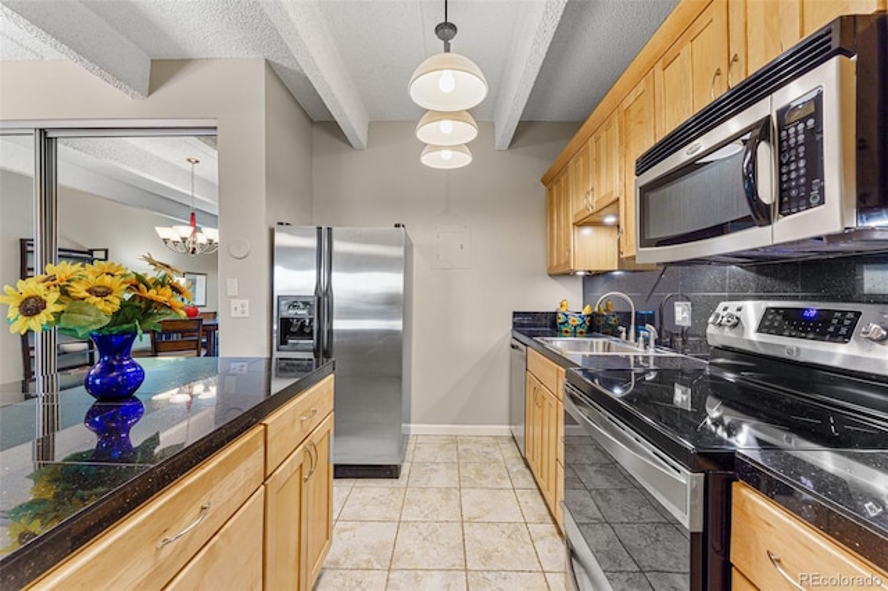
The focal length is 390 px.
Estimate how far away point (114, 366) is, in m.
1.04
